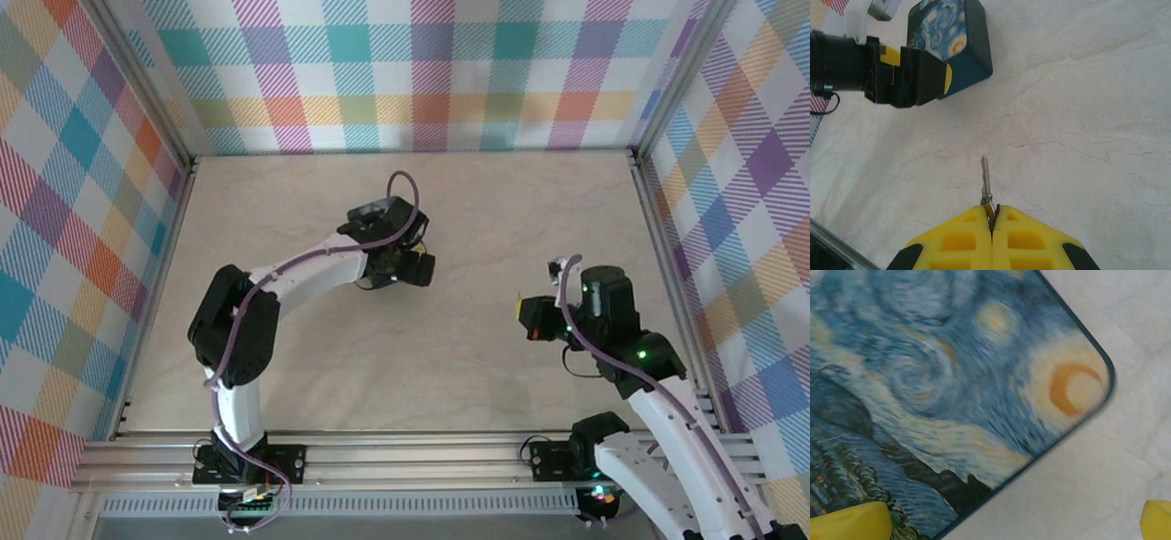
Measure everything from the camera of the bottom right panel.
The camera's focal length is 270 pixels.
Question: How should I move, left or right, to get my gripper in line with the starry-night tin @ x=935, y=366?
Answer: left

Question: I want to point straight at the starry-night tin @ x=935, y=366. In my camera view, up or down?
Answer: up

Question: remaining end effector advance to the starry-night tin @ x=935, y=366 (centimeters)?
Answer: 9.9 centimetres

